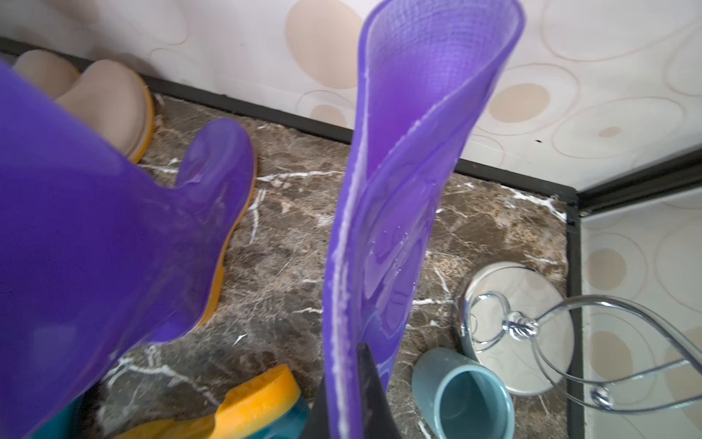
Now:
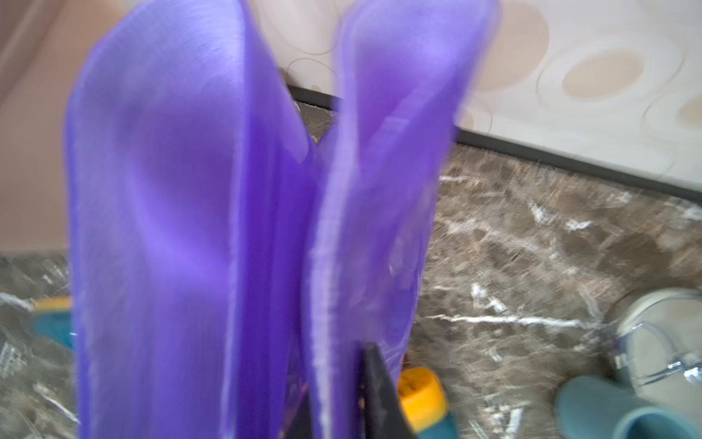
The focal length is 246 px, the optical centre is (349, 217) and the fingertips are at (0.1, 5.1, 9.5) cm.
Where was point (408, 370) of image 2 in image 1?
[271, 369]
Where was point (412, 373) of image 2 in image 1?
[269, 372]
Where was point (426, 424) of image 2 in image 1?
[270, 421]
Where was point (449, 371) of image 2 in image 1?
[316, 364]
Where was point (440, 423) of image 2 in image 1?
[285, 417]
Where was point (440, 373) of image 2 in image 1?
[306, 367]
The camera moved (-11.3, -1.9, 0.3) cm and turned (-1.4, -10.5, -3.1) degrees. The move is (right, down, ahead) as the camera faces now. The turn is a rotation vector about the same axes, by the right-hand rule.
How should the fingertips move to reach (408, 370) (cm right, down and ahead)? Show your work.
Same point in image 1: (271, 369)
Lens distortion: small
Without the rotation = (271, 369) rotated by (1.4, 10.5, 3.1) degrees = (312, 352)
Parallax in x = 312 - 408 = -96 px
Pixels from centre = 312 - 349 = -37 px
Depth = (focal length × move right - pixels from centre × move ahead) / parallax = (246 × (-11.3) - (-37) × 0.3) / (-96) = (-2779.8 - (-11.1)) / (-96) = -2768.7 / (-96) = 28.8 cm
Right of the camera ≈ 7.0 cm
Down from the camera ≈ 16.6 cm
Offset = (right, down, depth) - fingertips = (7.0, 16.6, 28.8) - (0.1, 5.1, 9.5) = (6.9, 11.5, 19.3) cm
Would closing now pinch that exact spot? no
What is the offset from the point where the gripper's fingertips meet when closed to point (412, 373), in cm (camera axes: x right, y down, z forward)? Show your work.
Same point in image 1: (269, 372)
Lens distortion: small
Without the rotation = (269, 372) rotated by (1.4, 10.5, 3.1) degrees = (310, 354)
Parallax in x = 310 - 412 = -102 px
Pixels from centre = 310 - 349 = -39 px
Depth = (focal length × move right - pixels from centre × move ahead) / parallax = (246 × (-11.3) - (-39) × 0.3) / (-102) = (-2779.8 - (-11.7)) / (-102) = -2768.1 / (-102) = 27.1 cm
Right of the camera ≈ 7.0 cm
Down from the camera ≈ 16.0 cm
Offset = (right, down, depth) - fingertips = (7.0, 16.0, 27.1) - (0.1, 5.1, 9.5) = (6.9, 10.9, 17.6) cm
Would closing now pinch that exact spot? no
